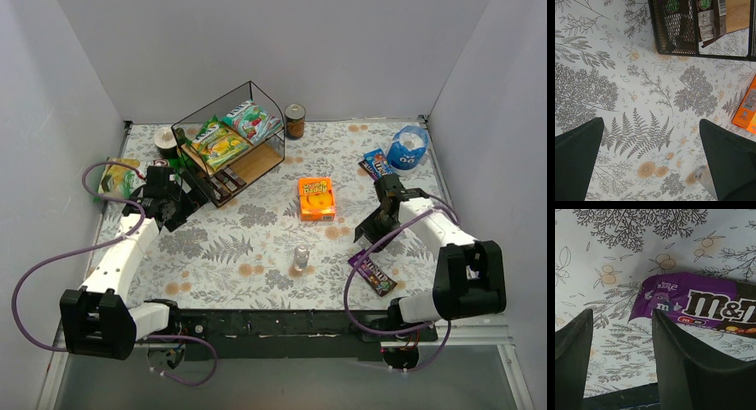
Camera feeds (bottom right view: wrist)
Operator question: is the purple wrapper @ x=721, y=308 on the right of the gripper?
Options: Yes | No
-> Yes
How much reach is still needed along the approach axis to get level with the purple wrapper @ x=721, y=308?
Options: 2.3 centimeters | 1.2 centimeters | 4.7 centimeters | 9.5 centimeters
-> 1.2 centimeters
